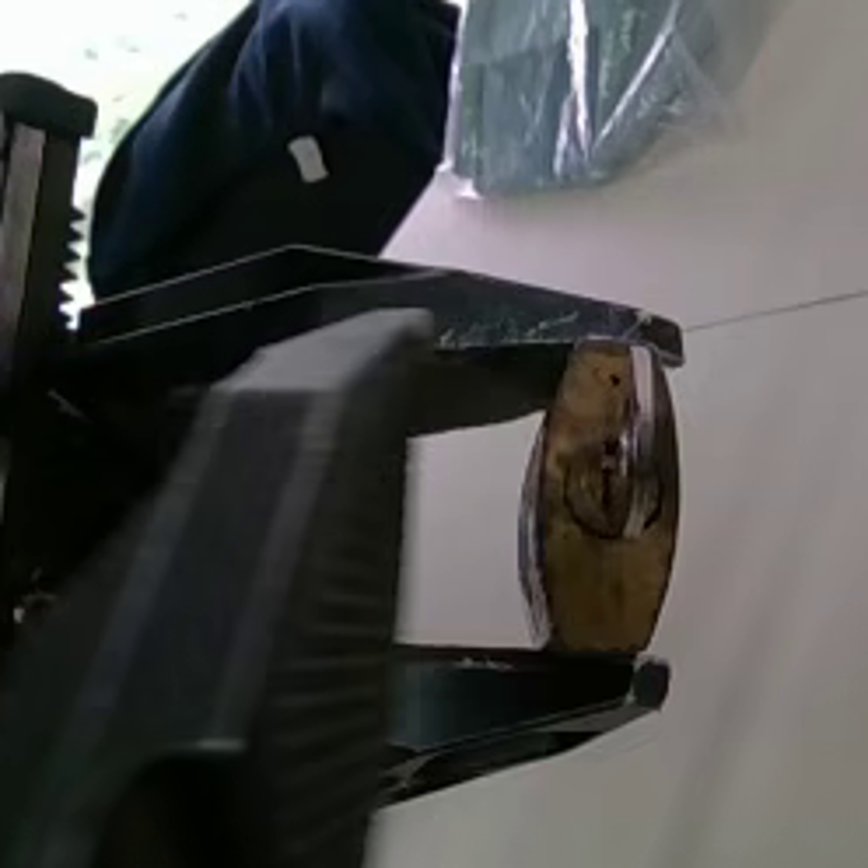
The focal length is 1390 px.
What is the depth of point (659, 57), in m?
0.556
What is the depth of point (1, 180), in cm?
15.8
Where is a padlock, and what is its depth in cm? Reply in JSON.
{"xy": [603, 495], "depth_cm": 12.7}
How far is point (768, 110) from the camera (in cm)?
48.8
